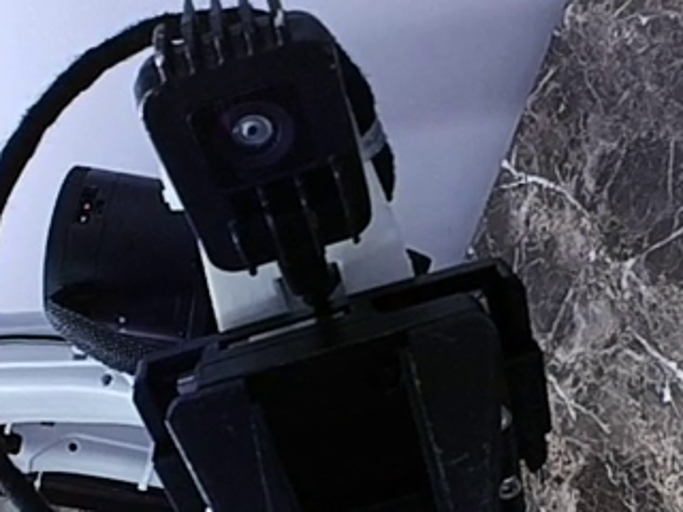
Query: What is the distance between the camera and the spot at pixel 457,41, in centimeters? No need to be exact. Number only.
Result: 60
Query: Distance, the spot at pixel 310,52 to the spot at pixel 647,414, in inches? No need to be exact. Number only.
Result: 12
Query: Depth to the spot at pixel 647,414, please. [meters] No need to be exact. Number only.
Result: 0.36
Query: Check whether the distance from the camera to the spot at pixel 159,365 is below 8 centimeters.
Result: no
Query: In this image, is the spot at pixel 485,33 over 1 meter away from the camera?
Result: no
